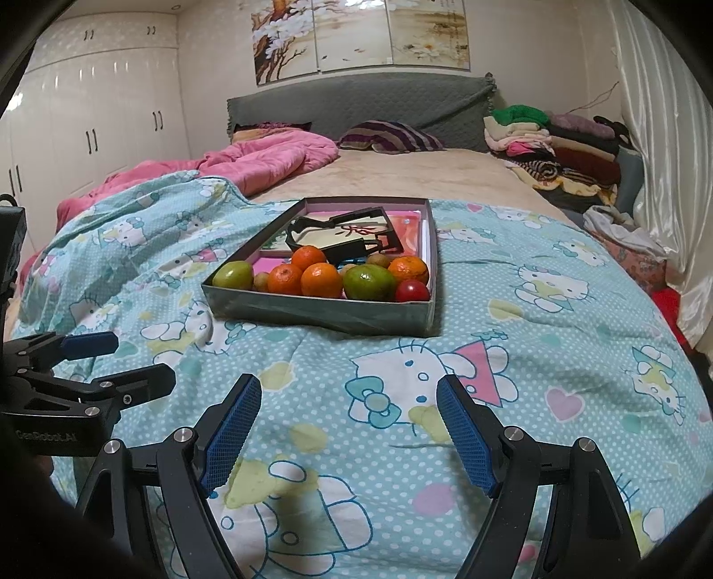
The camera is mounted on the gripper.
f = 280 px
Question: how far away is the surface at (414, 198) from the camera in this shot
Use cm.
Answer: Roughly 44.2 cm

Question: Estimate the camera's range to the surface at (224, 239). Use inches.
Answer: Roughly 15.4 in

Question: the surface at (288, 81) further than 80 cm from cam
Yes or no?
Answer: Yes

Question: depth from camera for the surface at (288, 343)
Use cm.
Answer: Roughly 22.3 cm

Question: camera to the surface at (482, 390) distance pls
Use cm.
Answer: Roughly 16.4 cm

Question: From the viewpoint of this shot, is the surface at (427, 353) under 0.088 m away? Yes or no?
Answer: No

